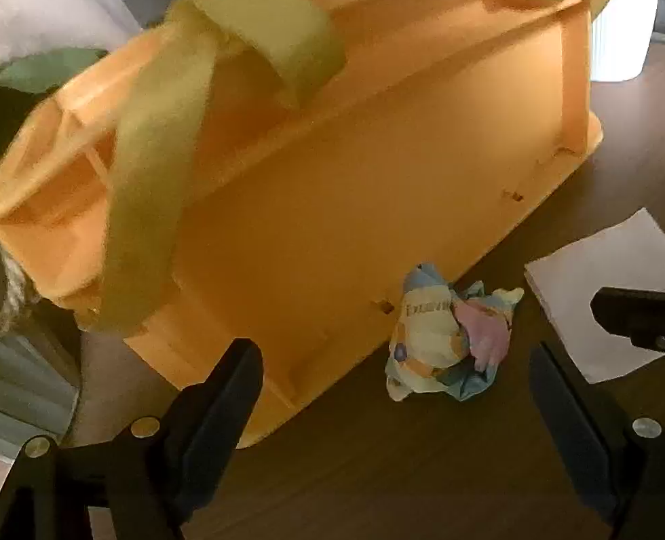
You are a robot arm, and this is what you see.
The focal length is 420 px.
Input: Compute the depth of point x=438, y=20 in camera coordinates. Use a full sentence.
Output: In camera coordinates, point x=438, y=20 has a depth of 11.4 cm.
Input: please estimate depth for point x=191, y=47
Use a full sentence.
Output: The camera sees point x=191, y=47 at a depth of 8.2 cm.
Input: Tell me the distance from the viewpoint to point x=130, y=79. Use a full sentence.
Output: From where the picture was taken, point x=130, y=79 is about 21.2 cm away.
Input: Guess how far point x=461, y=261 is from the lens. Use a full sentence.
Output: From the viewpoint of this photo, point x=461, y=261 is 18.7 cm away.
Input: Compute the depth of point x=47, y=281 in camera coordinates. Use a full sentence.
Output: From the viewpoint of this photo, point x=47, y=281 is 8.9 cm away.
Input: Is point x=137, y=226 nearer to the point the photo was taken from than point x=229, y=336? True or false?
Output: True.
